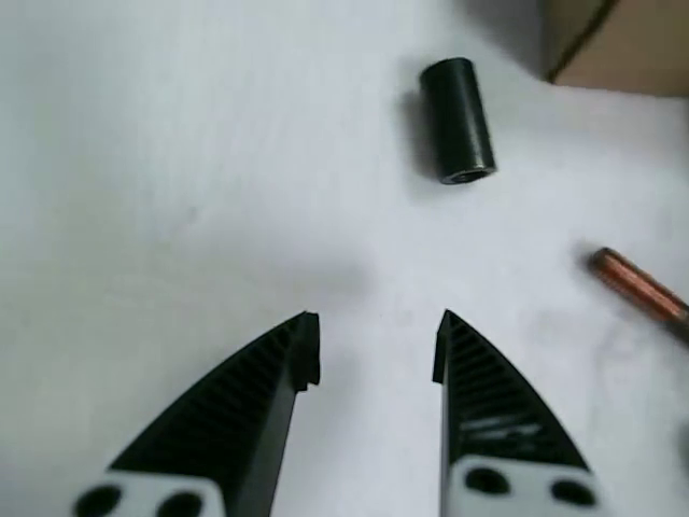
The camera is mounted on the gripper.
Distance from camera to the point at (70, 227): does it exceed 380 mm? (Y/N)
N.
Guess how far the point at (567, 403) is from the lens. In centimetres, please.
The depth is 16.0 cm.
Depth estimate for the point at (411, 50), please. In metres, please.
It's about 0.178 m away.
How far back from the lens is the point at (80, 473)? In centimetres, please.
It's about 15.4 cm away.
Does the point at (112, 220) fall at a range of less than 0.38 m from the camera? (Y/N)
Y.
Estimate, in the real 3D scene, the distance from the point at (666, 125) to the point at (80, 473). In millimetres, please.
Just about 230 mm.
